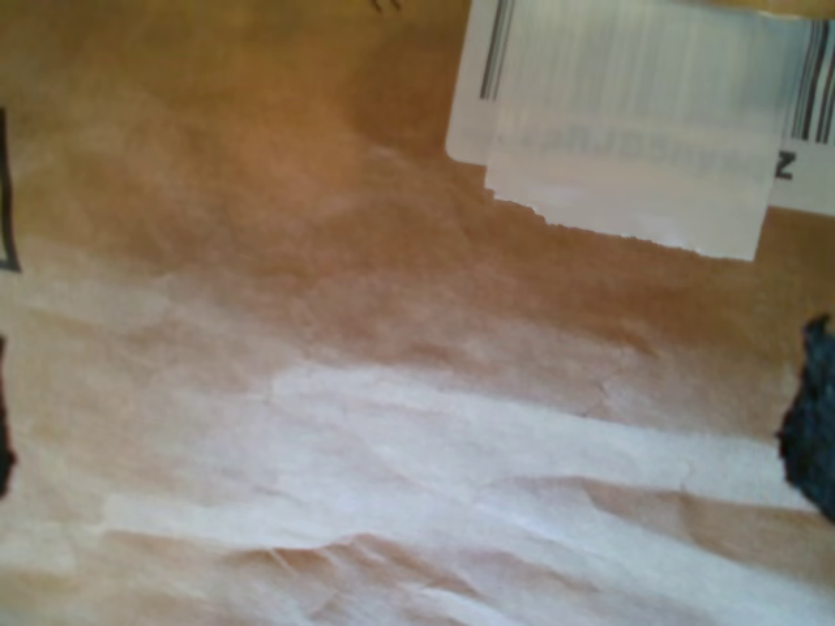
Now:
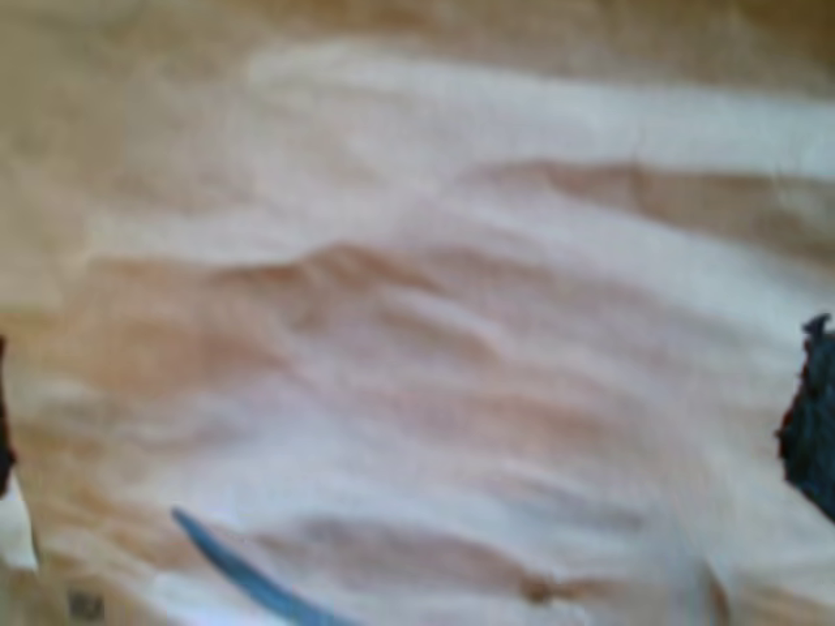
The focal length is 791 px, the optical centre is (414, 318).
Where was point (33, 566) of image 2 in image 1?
out of view
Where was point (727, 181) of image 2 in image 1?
[786, 518]
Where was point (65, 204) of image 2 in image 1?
[82, 485]
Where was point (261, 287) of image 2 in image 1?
[281, 570]
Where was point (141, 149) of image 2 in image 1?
[163, 444]
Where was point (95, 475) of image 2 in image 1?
out of view
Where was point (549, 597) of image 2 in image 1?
out of view
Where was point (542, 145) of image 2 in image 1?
[582, 467]
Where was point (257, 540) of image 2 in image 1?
out of view
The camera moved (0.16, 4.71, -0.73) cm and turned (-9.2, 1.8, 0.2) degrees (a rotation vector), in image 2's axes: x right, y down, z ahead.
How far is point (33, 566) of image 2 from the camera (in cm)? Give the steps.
Match in image 1: out of view, so can't triangulate
Estimated depth ≈ 39.4 cm
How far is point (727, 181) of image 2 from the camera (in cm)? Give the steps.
Match in image 1: (786, 518)
Lens distortion: small
With the camera's turn undone = (786, 518) rotated by (9.2, -1.8, -0.2) degrees = (747, 384)
Shift in y = 384 − 181 = 203 px
Pixels from centre = 384 − 318 = 66 px
Depth = (focal length × move down − pixels from centre × move ahead) ÷ shift = (791 × 4.71 − 66 × (-0.73)) ÷ 203 = (3725.61 − (-48.18)) ÷ 203 = 3773.79 ÷ 203 = 18.6 cm
